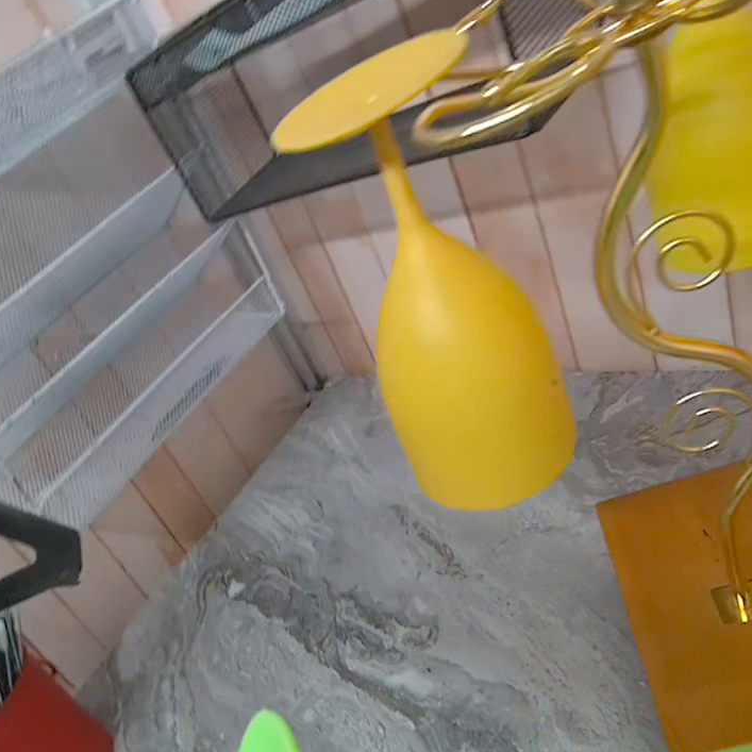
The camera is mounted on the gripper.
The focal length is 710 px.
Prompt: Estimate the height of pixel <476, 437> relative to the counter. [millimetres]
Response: 214mm

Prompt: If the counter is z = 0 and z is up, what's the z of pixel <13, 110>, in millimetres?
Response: 407mm

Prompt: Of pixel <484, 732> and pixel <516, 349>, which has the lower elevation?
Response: pixel <484, 732>

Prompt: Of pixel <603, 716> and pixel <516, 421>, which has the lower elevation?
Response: pixel <603, 716>

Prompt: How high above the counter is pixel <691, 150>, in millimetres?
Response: 241mm

